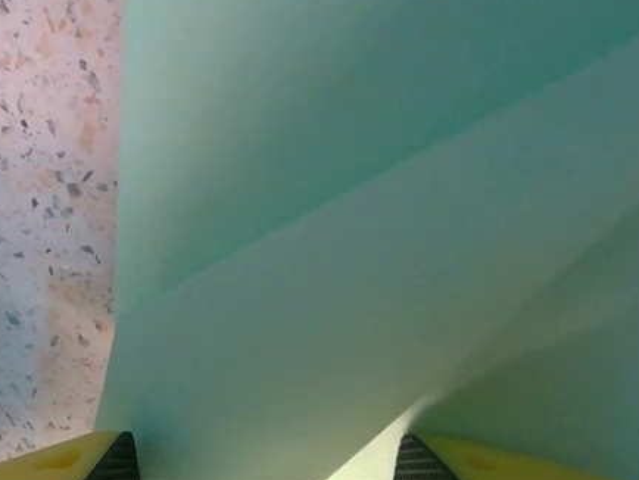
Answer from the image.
Need depth of the paper located at (349, 181) from the camera. Answer: 8.1 centimetres
Work out how far point (187, 198) is from the camera's viewpoint. Answer: 9.3 centimetres
camera to point (249, 145) distance pls Answer: 8.6 centimetres
From where this photo was taken, how far away is point (323, 296)? Answer: 8.8 centimetres
how far apart the paper located at (349, 181) and point (249, 145) Answer: 1.6 centimetres
what is the distance from camera to point (118, 180) minus the distance to point (513, 311) Answer: 2.0 centimetres
Depth to point (227, 245), please. Answer: 9.3 centimetres
